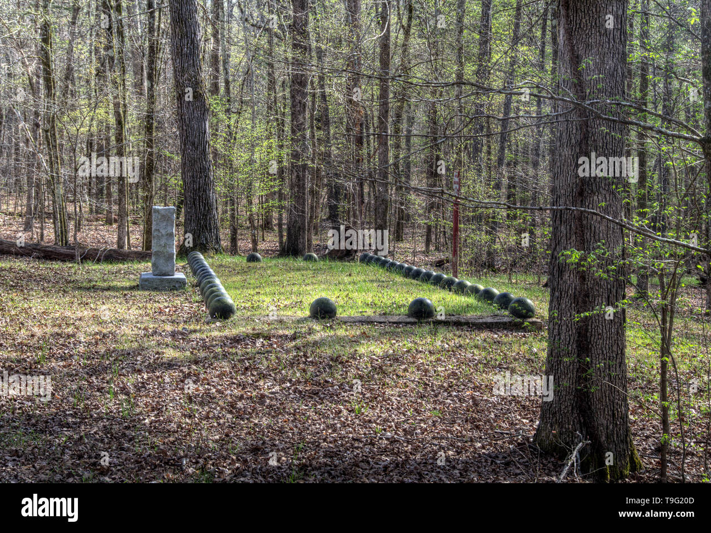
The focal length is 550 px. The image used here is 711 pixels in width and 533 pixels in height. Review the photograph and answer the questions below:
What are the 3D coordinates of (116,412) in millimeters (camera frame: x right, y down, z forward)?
(-2298, 1401, 5326)

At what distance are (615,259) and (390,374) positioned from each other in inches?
133

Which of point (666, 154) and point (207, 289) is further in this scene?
point (207, 289)

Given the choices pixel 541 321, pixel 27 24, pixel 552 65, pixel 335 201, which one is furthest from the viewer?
pixel 335 201

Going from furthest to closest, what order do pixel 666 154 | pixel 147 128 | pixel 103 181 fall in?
pixel 103 181 → pixel 147 128 → pixel 666 154

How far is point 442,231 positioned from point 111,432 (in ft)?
52.4

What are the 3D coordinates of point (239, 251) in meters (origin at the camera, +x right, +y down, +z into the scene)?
(-5.02, -0.66, 24.02)

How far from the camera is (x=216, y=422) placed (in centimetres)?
531

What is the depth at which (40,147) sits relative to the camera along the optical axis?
19.0 metres

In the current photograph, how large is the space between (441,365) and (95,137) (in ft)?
74.0

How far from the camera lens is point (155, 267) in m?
11.5

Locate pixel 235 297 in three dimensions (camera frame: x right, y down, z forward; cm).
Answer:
(-226, 59, 1046)

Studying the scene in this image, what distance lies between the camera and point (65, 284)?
11039 mm

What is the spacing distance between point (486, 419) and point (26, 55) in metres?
14.0

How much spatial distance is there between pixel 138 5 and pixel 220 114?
7.65m

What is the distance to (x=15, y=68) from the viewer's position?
50.0 ft

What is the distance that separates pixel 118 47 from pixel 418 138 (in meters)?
16.3

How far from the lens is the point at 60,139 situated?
22.3m

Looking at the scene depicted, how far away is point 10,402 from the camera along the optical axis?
531cm

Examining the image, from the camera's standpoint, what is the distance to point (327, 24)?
1655 centimetres

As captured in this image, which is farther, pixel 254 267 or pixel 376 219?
pixel 376 219

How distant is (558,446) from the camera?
4864mm

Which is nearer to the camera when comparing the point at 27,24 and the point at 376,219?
the point at 27,24
